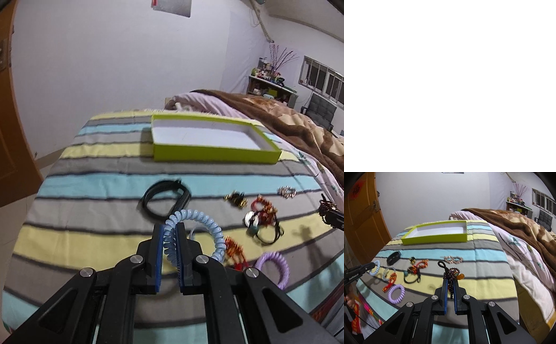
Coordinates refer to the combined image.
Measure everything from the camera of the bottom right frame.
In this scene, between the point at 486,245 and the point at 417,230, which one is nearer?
the point at 486,245

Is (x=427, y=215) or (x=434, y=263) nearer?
(x=434, y=263)

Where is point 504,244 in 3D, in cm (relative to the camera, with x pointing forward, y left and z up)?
(36.6, -29.7, 8.8)

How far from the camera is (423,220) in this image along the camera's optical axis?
1218 millimetres

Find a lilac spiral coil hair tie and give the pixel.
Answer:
(396, 293)

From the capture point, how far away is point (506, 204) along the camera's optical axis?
140.9 cm

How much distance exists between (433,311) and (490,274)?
6.00 inches

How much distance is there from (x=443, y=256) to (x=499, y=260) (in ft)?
0.522

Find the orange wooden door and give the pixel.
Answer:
[364, 215]

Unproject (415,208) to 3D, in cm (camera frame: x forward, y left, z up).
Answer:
(103.7, 54.8, 84.4)

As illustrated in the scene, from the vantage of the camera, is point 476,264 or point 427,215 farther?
point 427,215

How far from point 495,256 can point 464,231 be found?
18.1 centimetres

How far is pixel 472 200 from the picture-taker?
1210 millimetres

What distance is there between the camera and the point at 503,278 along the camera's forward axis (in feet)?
0.497

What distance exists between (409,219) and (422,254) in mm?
1237

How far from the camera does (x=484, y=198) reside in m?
1.220

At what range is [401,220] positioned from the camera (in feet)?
3.506

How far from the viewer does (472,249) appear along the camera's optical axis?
241mm

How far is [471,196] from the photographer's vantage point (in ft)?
3.781
